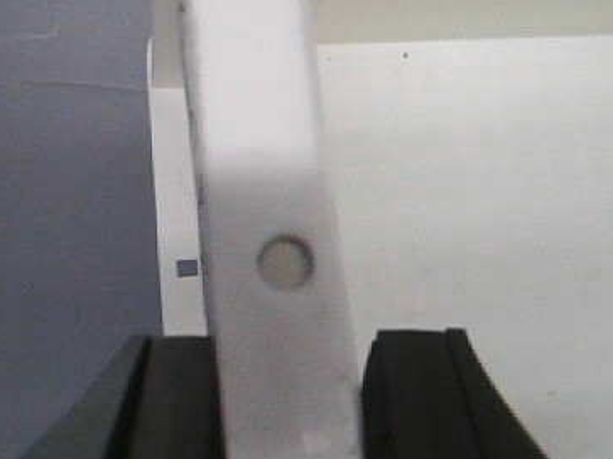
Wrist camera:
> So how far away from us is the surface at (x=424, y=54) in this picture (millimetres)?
348 mm
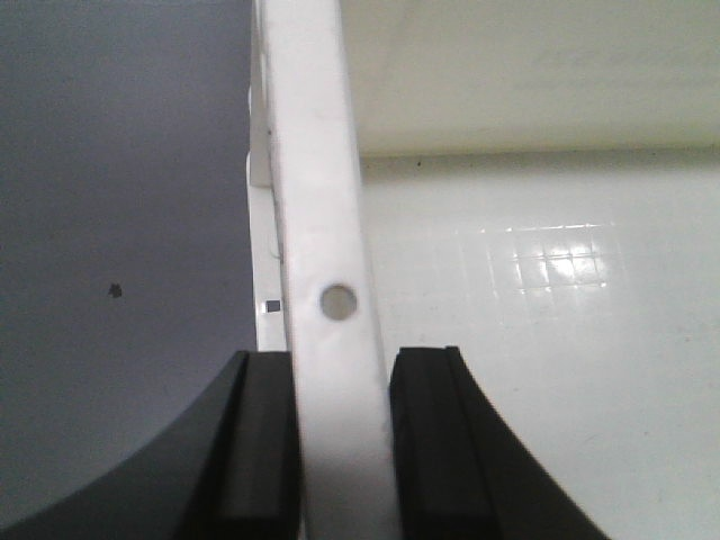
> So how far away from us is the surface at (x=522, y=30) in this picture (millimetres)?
239 mm
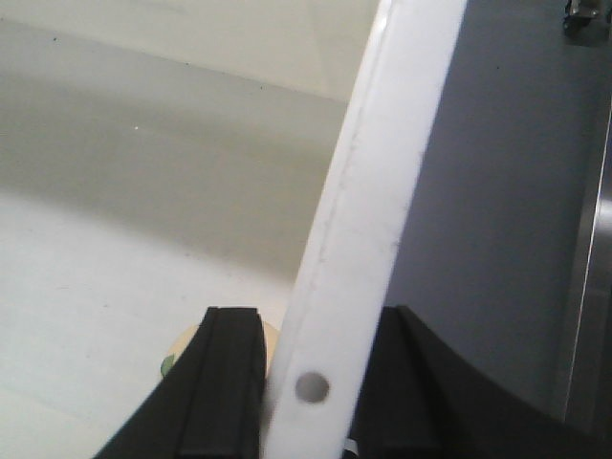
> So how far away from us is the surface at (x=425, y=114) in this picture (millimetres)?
89 mm
